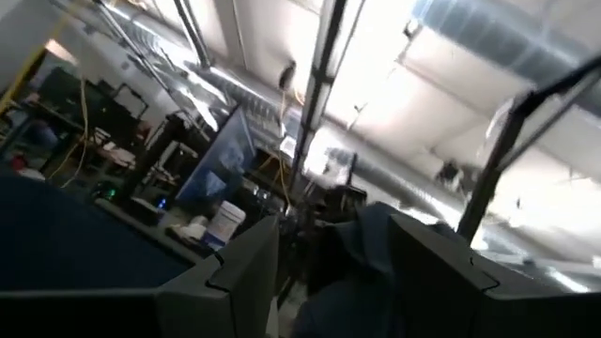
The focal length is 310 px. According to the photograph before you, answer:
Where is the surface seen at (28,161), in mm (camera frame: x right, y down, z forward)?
(-3431, -127, 3765)

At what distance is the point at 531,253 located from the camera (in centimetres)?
375.1

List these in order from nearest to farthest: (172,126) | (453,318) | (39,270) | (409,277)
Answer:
(453,318)
(409,277)
(39,270)
(172,126)

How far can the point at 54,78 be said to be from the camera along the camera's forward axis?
12.592 feet

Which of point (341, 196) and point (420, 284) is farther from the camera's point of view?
point (341, 196)

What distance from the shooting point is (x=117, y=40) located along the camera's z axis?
16.080 feet

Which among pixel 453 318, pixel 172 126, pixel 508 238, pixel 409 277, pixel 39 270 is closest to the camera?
pixel 453 318

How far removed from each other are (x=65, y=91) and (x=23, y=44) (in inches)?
55.97

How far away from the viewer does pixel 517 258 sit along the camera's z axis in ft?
12.56

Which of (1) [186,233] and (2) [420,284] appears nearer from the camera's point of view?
(2) [420,284]

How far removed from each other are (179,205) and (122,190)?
23.1 cm

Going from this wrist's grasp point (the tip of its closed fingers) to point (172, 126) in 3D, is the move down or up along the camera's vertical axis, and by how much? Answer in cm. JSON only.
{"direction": "up", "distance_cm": 19.7}

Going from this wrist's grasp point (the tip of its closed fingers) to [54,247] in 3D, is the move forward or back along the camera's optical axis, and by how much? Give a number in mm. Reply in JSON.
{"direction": "forward", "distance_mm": 298}

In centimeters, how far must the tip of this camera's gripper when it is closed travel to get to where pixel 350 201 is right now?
38.1

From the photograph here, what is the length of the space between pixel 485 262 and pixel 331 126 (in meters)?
4.24

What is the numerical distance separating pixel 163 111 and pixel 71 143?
1.56 metres

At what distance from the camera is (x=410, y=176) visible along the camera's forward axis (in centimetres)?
429.5

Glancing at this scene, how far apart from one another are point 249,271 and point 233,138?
3.901ft

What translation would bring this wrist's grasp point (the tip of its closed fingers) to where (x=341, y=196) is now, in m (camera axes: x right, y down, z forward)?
(0.052, 0.021, 0.384)

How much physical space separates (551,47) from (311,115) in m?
1.85

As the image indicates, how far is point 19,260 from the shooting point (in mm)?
397

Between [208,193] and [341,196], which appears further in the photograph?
[208,193]

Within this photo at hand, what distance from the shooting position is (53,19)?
464.2 centimetres

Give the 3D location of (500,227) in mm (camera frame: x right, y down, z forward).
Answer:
(2524, 708, 3840)

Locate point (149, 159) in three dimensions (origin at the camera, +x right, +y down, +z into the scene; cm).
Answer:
(-58.2, -4.9, 115.2)

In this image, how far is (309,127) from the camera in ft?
10.73

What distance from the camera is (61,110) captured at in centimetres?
389.5
